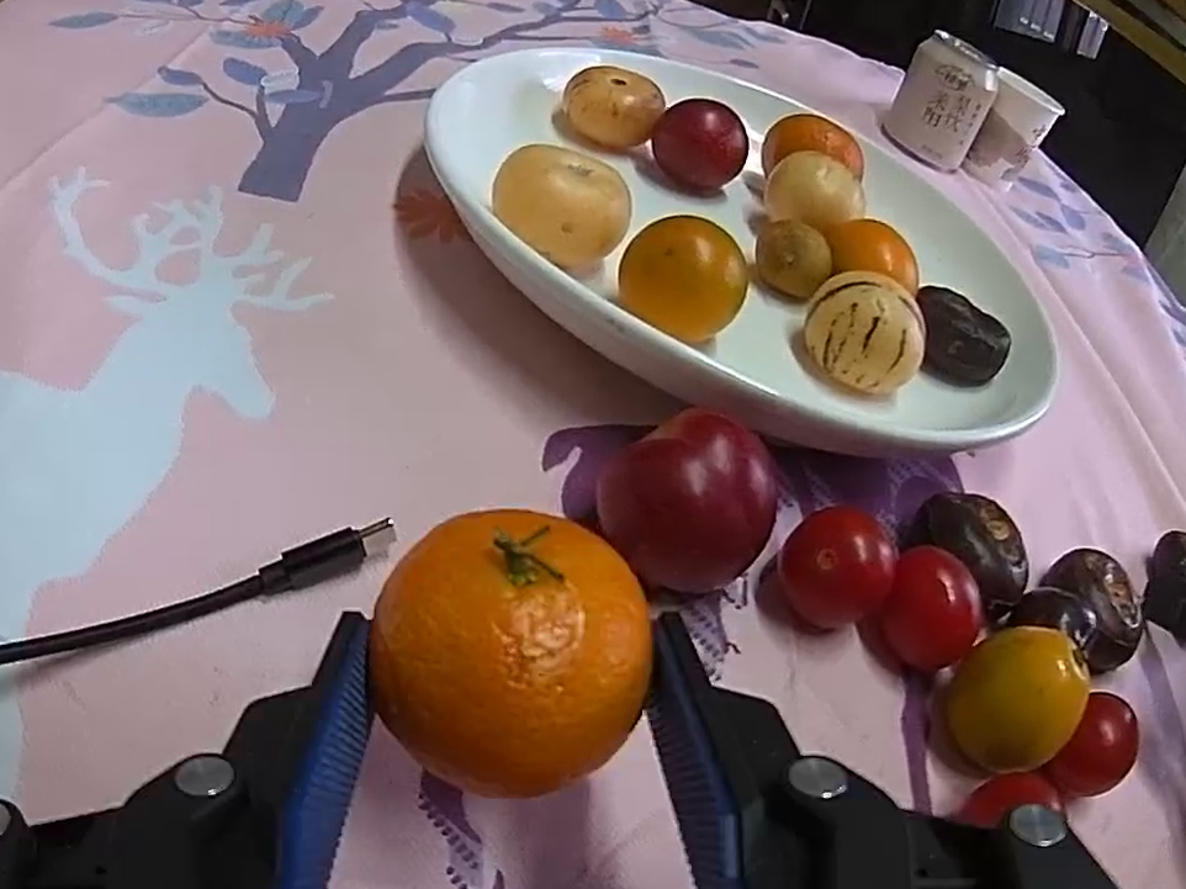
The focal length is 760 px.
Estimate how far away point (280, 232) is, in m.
0.235
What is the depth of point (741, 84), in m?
0.346
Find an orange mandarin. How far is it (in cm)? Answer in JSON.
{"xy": [512, 654], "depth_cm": 9.9}
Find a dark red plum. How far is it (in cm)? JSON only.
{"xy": [687, 517], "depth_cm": 15.2}
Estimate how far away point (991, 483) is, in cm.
23.0
